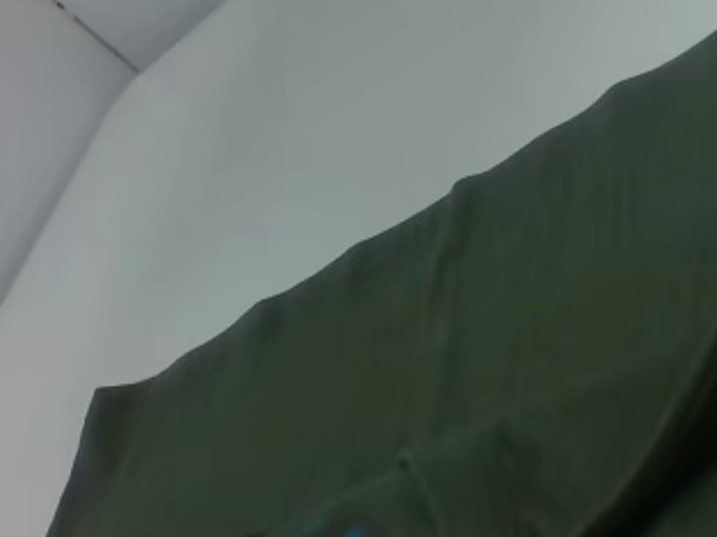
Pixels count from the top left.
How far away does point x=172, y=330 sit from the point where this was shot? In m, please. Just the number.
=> 0.756
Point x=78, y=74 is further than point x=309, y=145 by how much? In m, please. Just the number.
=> 0.490
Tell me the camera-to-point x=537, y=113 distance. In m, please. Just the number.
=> 0.568
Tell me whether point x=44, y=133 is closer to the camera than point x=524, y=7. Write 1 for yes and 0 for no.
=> 0
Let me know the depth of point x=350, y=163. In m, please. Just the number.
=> 0.704
